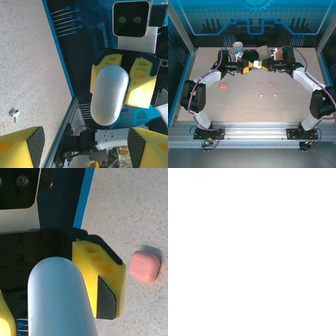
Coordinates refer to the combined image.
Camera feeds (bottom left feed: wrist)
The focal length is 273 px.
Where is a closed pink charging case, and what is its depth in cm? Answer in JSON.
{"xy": [146, 266], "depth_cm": 41.5}
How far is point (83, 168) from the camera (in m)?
0.738
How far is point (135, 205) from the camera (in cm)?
49.3
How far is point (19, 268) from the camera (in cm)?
20.3
